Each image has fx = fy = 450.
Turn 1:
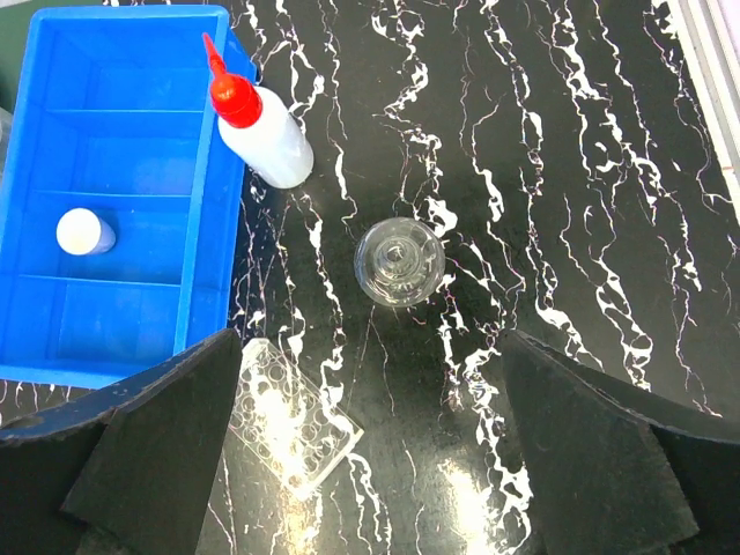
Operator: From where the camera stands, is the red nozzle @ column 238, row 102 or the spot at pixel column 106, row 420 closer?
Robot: the spot at pixel column 106, row 420
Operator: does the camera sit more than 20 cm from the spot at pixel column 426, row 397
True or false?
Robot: true
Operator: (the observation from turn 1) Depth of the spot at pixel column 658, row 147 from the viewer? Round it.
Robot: roughly 42 cm
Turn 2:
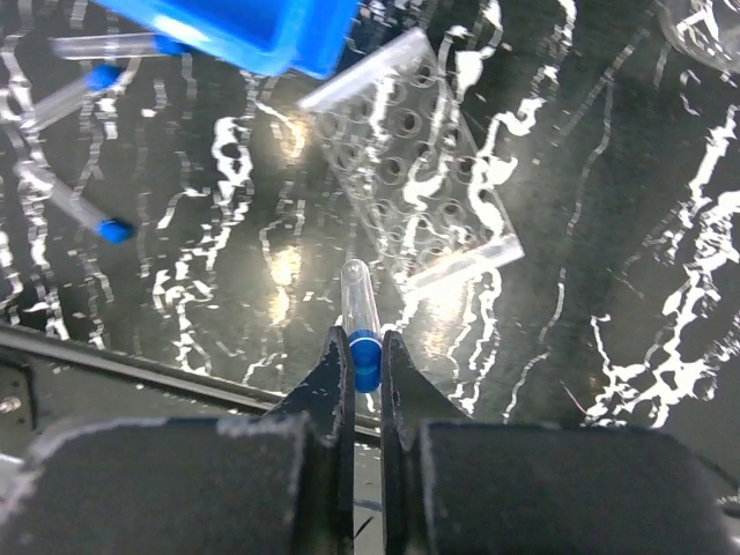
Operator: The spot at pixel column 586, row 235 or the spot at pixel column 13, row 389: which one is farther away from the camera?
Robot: the spot at pixel column 13, row 389
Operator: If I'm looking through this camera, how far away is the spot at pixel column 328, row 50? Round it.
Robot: roughly 25 cm
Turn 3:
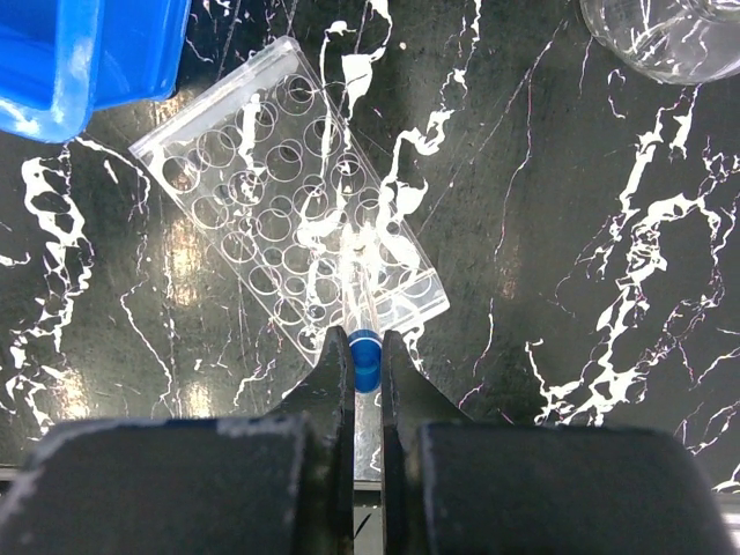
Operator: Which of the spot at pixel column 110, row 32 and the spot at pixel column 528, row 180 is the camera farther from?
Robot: the spot at pixel column 528, row 180
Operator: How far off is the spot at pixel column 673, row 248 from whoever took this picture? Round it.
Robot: roughly 24 cm
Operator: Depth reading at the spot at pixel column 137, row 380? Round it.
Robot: roughly 27 cm
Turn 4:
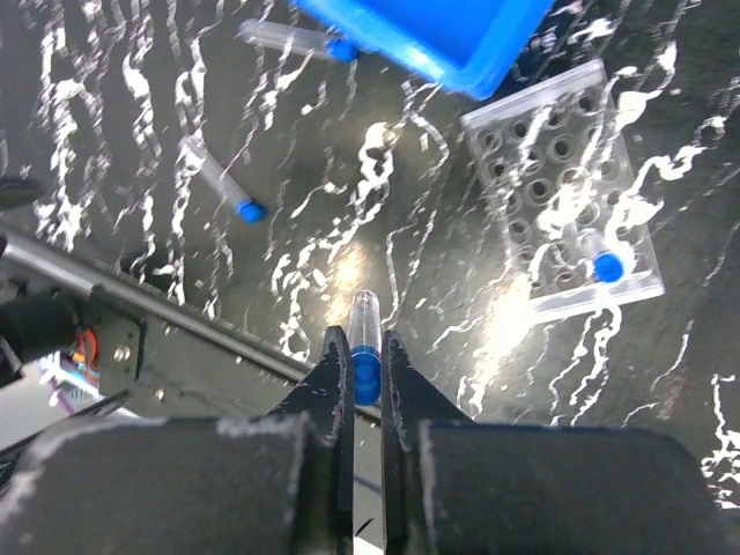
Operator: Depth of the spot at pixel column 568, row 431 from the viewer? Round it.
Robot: roughly 3 cm
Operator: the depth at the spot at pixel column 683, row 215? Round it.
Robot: roughly 27 cm
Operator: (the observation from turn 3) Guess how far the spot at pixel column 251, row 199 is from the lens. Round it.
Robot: roughly 22 cm
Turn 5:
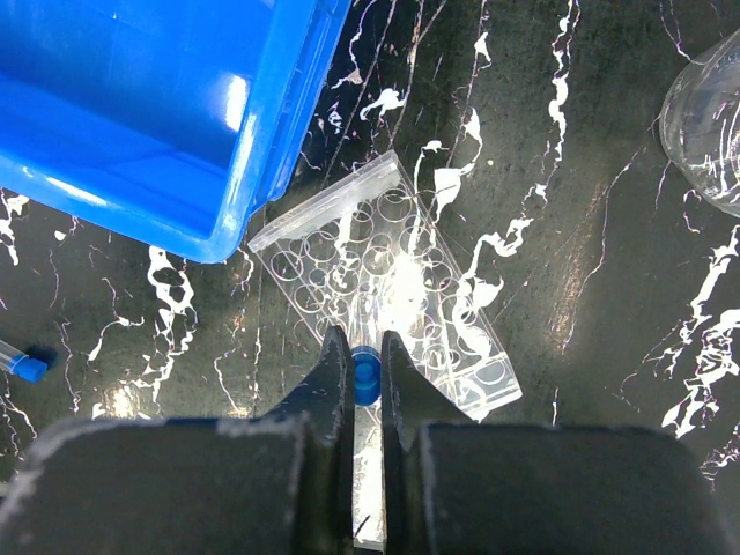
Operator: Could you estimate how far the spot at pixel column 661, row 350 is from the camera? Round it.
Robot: roughly 25 cm
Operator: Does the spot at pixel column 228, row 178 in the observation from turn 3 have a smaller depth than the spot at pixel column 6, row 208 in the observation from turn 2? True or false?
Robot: true
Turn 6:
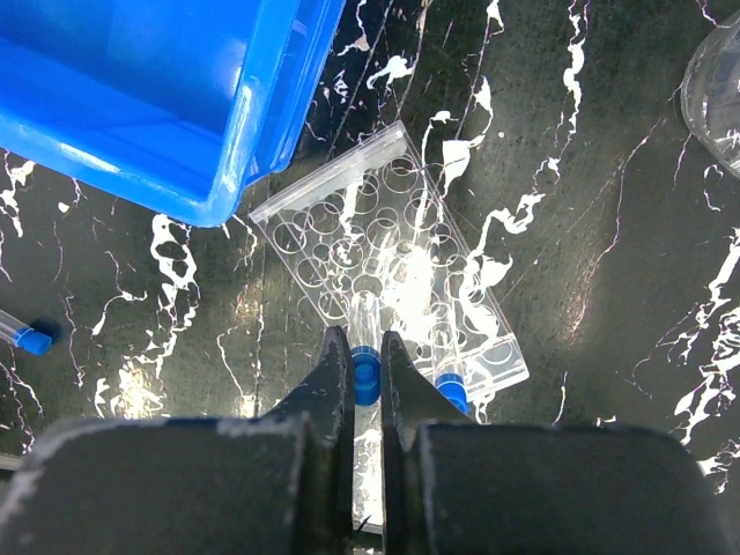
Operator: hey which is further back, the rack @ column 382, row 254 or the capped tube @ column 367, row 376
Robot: the rack
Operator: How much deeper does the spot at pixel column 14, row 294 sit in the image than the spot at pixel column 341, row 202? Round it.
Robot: roughly 4 cm
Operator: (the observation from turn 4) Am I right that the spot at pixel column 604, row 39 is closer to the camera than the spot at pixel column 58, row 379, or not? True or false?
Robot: true
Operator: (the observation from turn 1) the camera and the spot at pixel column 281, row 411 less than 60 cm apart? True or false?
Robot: true
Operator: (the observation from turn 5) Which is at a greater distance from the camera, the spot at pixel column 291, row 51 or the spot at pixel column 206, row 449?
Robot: the spot at pixel column 291, row 51
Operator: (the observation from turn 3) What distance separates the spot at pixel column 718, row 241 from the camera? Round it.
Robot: roughly 24 cm
